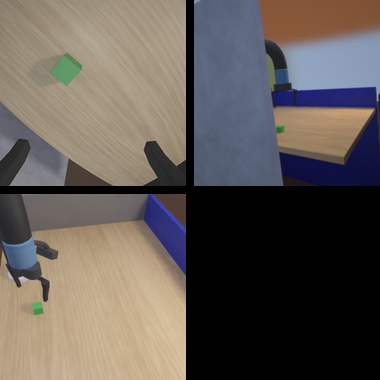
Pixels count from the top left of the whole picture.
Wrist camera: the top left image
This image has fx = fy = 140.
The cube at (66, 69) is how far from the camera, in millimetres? It's about 194 millimetres away.
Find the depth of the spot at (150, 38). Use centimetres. The depth is 20.6 centimetres.
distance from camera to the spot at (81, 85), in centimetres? About 23.7 centimetres from the camera.
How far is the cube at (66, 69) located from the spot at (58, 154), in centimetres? Roughly 71.8 centimetres.
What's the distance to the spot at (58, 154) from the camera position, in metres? Its depth is about 0.772 metres.
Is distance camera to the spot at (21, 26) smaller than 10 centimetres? No.
